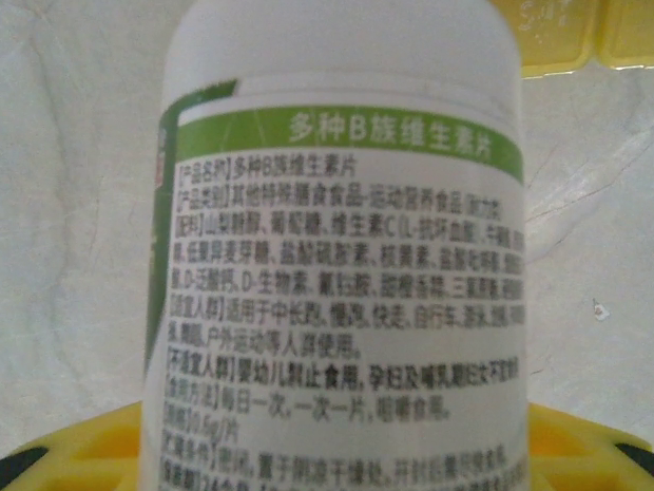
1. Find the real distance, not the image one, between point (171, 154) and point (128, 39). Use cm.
Roughly 11.2 centimeters
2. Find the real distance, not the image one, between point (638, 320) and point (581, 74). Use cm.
Roughly 10.2 centimeters
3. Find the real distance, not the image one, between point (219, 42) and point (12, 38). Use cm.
Roughly 14.3 centimeters
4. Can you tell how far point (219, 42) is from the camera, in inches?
Roughly 2.0 inches
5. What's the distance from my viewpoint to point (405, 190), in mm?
Roughly 46 millimeters
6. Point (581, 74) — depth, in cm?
Roughly 12.3 centimeters
